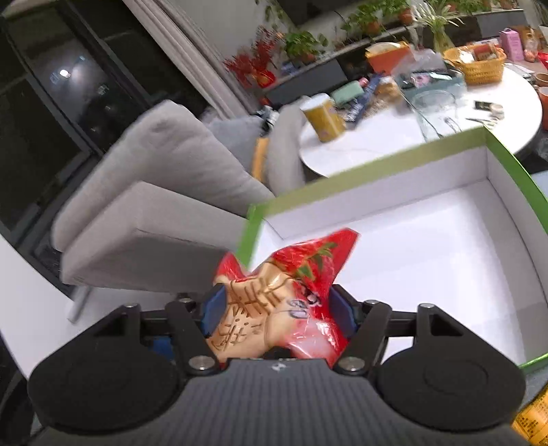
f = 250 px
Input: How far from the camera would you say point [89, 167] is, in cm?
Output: approx. 100.4 centimeters
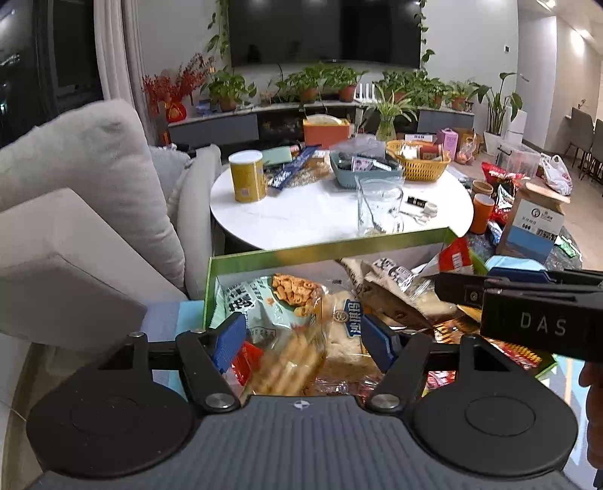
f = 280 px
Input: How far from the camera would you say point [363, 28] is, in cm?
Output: approx. 167.4 centimeters
